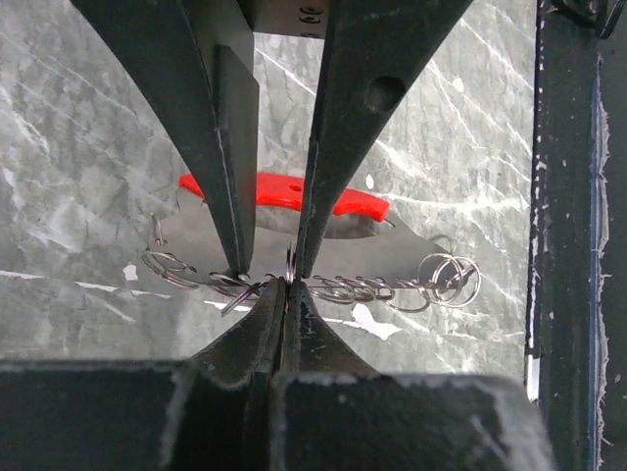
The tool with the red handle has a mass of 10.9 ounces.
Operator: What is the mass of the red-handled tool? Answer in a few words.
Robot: 10.9 ounces
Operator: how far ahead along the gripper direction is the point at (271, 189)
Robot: 7.5 cm
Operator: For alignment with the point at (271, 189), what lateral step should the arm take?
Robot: Left 1.3 cm
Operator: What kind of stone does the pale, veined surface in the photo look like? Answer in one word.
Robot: Marble
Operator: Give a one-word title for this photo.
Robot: Gripping
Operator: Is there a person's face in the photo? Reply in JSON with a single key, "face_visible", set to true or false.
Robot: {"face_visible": false}
